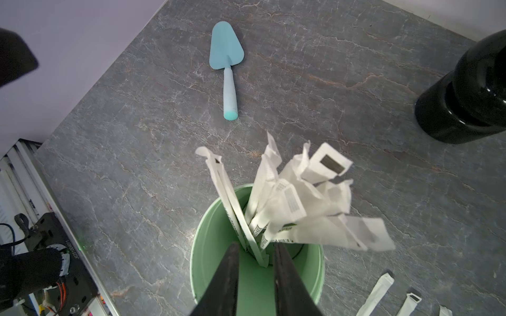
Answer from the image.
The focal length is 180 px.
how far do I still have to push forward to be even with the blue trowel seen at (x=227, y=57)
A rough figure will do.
0.34 meters
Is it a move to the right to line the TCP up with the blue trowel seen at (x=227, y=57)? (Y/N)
N
